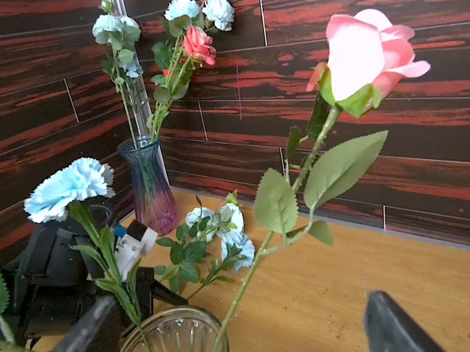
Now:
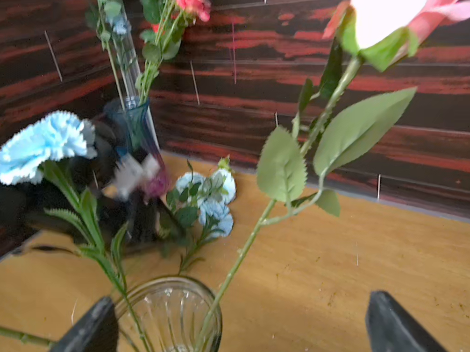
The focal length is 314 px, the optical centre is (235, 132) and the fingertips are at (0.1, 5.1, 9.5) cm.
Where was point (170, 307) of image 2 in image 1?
[181, 337]
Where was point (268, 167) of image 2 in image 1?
[264, 202]
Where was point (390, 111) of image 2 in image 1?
[367, 151]
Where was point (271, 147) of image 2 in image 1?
[265, 184]
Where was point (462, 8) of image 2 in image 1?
[415, 67]
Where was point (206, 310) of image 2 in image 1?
[214, 338]
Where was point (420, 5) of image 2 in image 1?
[380, 67]
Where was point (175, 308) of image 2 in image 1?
[185, 338]
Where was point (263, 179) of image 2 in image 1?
[260, 212]
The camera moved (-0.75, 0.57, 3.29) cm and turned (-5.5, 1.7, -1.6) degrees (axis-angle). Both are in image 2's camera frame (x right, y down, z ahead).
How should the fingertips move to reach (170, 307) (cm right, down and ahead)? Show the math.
In image 1: (181, 337)
Lens distortion: small, but non-square pixels can throw off triangulation
Depth by eye ≈ 26.7 cm
Right of the camera ≈ -5.5 cm
Down from the camera ≈ 13.9 cm
From the fingertips = (right, down, depth) - fingertips = (-5.5, 13.9, 26.7) - (0.1, 5.1, 9.5) = (-5.6, 8.8, 17.2) cm
Between the fingers? no
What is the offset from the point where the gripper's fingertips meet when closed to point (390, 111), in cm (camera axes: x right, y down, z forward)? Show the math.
In image 1: (367, 151)
Lens distortion: small
With the camera's turn undone = (367, 151) rotated by (5.5, -1.7, 1.6) degrees = (356, 124)
Shift in x = 356 - 390 = -34 px
Pixels from centre = 356 - 235 = 121 px
Depth = (focal length · move right - pixels from centre · move ahead) / shift = (314 · (-0.75) - 121 · 3.29) / (-34) = (-235.5 - 398.09) / (-34) = -633.59 / (-34) = 18.6 cm
Right of the camera = (x - centre x) · depth / focal length = (390 - 235) · 18.6 / 314 = 9.2 cm
Down from the camera = (y - centre y) · depth / focal length = (111 - 132) · 18.6 / 314 = -1.2 cm
From the fingertips = (right, down, depth) - fingertips = (9.2, -1.2, 18.6) - (0.1, 5.1, 9.5) = (9.1, -6.3, 9.1) cm
Between the fingers? no
